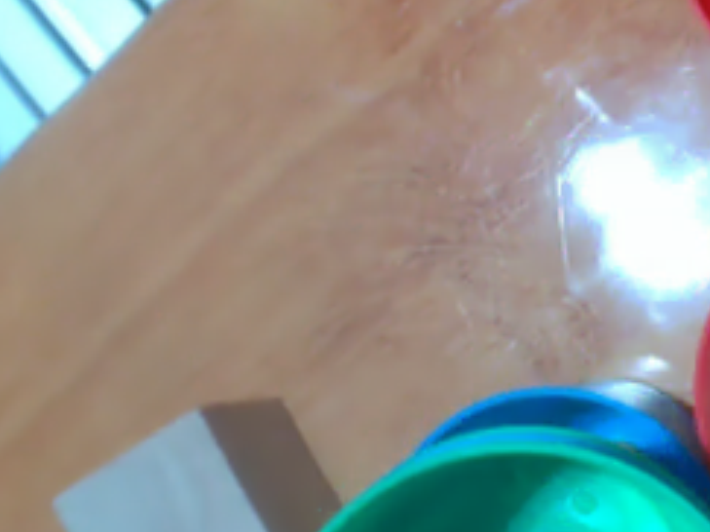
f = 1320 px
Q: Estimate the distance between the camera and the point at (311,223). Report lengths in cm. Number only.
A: 38.7
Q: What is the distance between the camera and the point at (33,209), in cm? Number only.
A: 41.7
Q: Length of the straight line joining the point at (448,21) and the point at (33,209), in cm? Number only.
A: 13.9
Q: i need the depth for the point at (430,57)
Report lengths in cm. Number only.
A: 37.8
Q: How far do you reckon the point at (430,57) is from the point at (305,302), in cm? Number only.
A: 7.9
